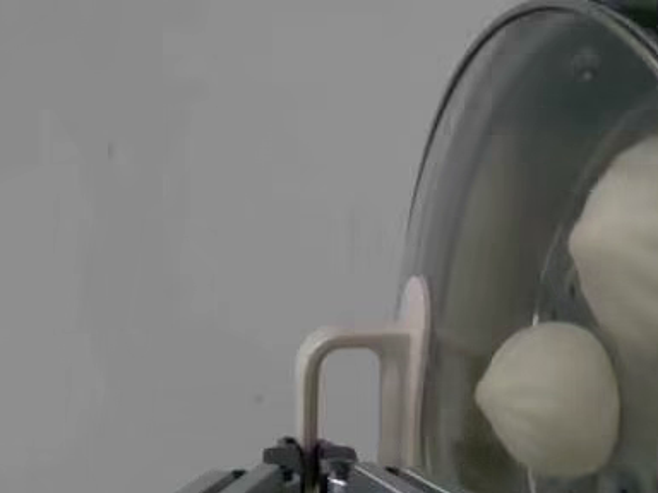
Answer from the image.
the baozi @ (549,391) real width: 6.2 centimetres
